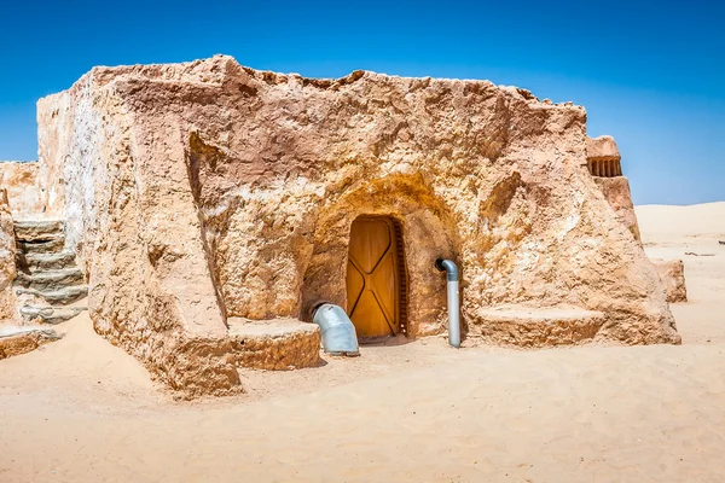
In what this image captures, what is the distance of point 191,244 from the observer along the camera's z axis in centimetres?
703

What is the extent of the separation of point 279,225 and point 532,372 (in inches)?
137

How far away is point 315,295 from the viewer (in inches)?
358

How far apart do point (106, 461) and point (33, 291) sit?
13.4ft

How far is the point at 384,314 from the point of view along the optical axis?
10062mm

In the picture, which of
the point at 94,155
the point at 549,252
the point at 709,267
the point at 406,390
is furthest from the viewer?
the point at 709,267

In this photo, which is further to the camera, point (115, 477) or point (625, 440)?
point (625, 440)

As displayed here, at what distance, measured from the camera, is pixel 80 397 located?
20.7 feet

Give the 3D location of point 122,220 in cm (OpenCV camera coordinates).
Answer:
(-262, -23, 747)

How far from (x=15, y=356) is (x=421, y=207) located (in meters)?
5.39

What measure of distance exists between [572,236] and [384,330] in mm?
2995

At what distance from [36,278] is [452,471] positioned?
579 centimetres

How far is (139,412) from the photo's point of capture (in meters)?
5.89

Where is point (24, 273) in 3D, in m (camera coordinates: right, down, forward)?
(-4.07, 0.39, 8.23)

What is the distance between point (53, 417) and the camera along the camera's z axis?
18.2 ft

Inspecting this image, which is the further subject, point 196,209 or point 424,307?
point 424,307

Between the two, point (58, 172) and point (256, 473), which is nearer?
point (256, 473)

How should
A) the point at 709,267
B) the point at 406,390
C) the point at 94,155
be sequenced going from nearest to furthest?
1. the point at 406,390
2. the point at 94,155
3. the point at 709,267

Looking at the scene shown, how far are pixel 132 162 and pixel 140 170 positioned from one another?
267 millimetres

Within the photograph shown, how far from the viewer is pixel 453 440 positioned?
5.29 metres

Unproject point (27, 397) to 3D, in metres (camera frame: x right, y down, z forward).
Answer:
(-3.04, 1.42, 6.19)

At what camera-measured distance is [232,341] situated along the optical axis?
23.7 feet

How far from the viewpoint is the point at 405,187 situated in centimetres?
945
